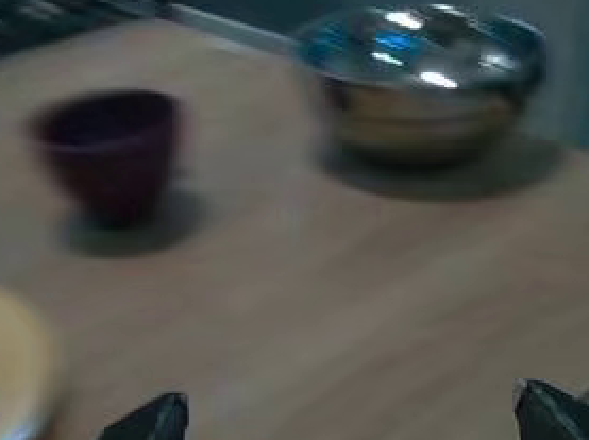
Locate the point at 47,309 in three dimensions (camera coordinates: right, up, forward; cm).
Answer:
(-13.3, -4.8, 46.1)

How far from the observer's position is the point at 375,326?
0.429m

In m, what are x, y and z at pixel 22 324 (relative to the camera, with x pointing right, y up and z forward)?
(-0.135, -0.052, 0.425)

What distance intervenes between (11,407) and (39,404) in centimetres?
1.3

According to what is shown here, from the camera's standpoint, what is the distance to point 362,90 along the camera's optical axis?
0.552 metres

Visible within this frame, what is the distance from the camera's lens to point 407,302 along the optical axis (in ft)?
1.457

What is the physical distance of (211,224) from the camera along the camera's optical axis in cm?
53.3

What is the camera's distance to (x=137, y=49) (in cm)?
86.1

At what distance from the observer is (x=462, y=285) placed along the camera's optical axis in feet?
1.490

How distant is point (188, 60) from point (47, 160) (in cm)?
34.9

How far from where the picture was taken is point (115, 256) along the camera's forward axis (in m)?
0.505

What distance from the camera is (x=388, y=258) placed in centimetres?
48.3

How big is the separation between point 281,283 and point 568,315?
0.149 meters

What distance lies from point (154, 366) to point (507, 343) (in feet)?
0.554

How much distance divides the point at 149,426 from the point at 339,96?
485mm

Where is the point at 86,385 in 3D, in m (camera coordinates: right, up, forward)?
(-0.098, -0.078, 0.401)

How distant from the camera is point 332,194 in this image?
0.558 metres
